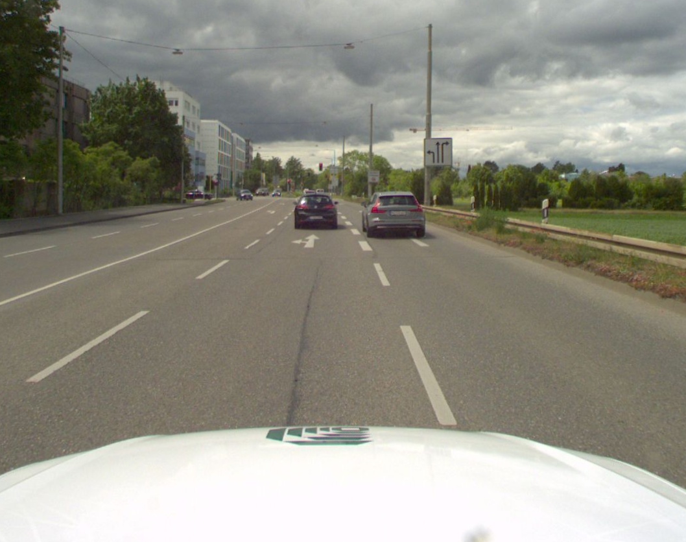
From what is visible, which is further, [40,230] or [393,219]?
[40,230]

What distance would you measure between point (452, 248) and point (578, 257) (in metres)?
5.21

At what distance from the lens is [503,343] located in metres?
6.40

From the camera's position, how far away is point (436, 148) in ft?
110

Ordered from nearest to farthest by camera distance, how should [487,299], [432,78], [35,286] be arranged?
[487,299] → [35,286] → [432,78]

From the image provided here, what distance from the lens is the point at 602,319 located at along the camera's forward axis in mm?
7526

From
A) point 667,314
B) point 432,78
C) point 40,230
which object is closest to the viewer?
point 667,314

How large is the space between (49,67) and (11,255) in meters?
20.4

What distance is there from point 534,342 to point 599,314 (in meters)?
1.84

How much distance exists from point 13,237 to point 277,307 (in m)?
16.8

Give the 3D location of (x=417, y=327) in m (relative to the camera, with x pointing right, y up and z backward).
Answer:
(0.82, -0.59, -7.17)

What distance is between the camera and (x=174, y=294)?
9331 millimetres

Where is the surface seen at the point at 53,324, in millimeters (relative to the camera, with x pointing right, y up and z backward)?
(-3361, -597, -7248)

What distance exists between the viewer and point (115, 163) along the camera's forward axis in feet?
154

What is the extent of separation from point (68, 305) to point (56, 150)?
31060 millimetres

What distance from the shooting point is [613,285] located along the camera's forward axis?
9680 millimetres

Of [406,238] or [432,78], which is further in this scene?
[432,78]

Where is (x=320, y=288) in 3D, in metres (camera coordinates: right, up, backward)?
(-0.36, -0.24, -9.90)

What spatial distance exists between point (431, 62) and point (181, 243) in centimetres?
2024

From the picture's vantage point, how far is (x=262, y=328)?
7.13m

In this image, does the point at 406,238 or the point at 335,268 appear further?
the point at 406,238

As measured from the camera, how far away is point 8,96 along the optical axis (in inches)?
1199

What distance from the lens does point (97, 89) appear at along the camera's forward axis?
61.2m
